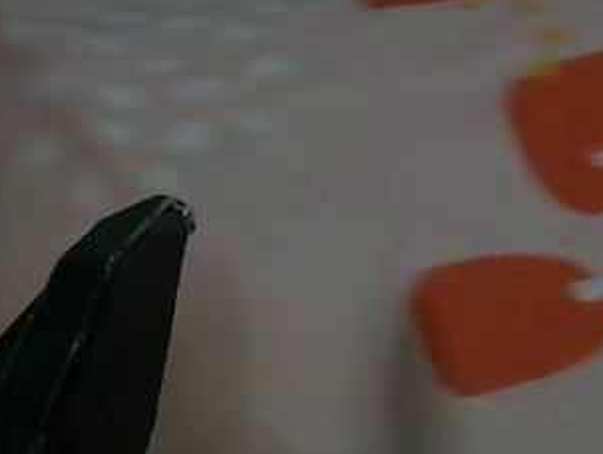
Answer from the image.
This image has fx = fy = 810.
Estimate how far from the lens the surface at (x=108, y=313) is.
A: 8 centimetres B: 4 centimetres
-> A
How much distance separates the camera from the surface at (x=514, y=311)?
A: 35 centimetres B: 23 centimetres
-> B
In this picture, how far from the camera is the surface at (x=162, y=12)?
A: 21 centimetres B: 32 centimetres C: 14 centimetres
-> B
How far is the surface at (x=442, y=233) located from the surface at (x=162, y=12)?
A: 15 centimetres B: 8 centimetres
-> A
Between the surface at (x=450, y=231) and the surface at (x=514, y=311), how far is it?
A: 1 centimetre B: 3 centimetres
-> B
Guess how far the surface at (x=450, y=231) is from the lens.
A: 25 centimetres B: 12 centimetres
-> A
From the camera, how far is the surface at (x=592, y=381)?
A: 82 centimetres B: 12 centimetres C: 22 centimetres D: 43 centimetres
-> C
